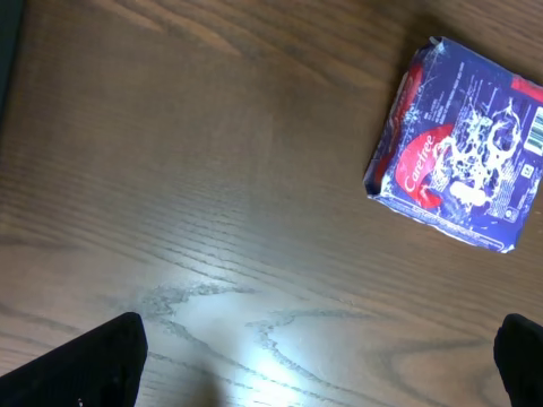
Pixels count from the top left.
**Check whether the purple packet lies right of the TCP.**
Yes

**Would a 24 centimetres advance of the TCP along its approach vector fall short of the purple packet?**
No

